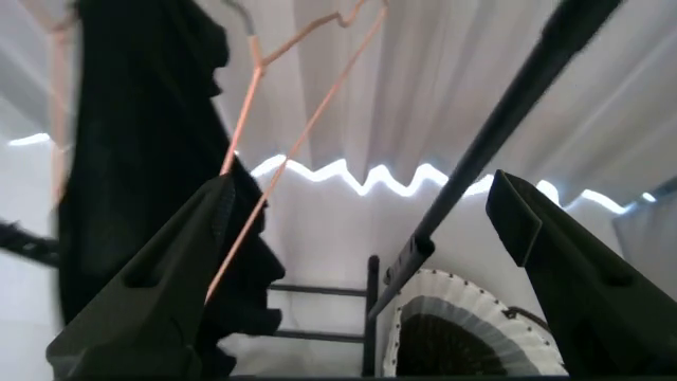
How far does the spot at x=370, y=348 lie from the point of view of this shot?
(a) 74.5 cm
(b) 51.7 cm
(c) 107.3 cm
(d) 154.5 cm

c

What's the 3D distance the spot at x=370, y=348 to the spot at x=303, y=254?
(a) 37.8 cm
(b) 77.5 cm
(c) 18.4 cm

a

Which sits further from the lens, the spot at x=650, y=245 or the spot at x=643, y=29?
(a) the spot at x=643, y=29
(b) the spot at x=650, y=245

b

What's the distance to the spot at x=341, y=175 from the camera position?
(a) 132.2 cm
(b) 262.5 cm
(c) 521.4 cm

a

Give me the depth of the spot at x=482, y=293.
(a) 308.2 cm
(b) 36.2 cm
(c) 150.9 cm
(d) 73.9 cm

d

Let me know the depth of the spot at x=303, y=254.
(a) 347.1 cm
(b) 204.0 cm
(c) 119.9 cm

c

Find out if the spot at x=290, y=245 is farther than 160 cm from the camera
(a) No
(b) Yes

a

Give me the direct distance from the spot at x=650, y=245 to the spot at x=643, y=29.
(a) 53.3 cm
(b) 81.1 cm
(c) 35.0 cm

b

